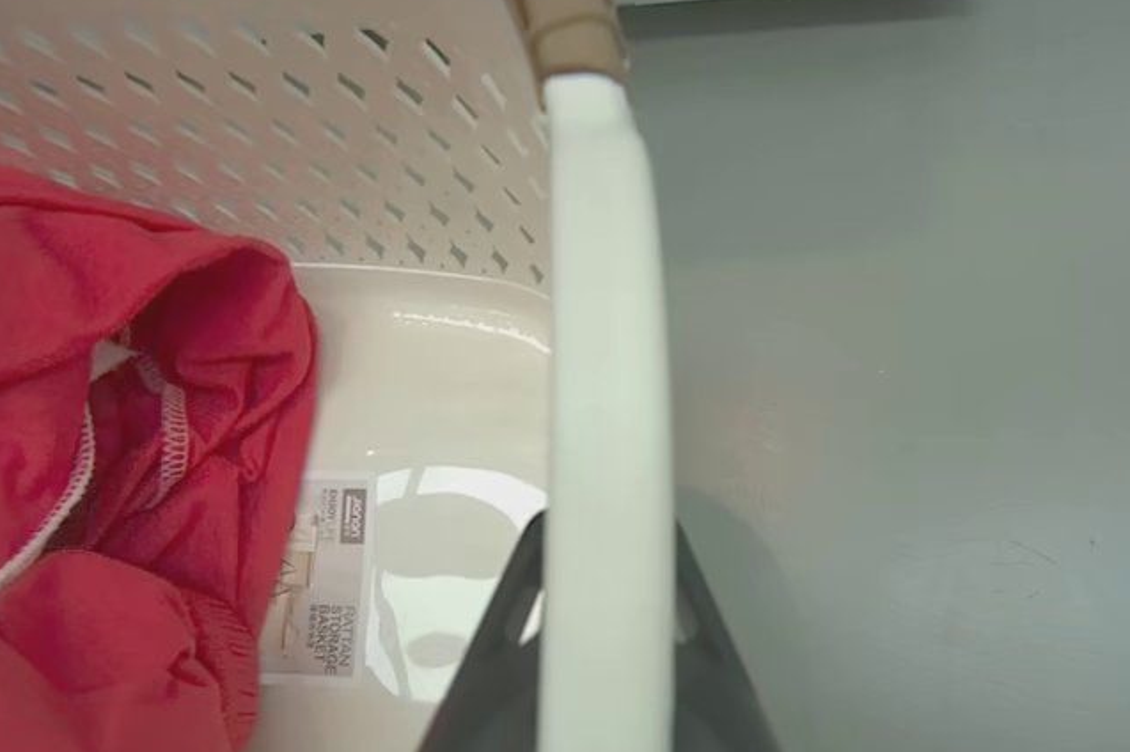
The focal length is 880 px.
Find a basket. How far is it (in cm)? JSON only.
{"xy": [229, 9], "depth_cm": 14.6}
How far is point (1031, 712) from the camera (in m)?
0.205
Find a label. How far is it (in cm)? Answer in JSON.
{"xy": [316, 621], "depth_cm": 21.0}
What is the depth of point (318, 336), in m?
0.214
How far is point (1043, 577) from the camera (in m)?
0.210
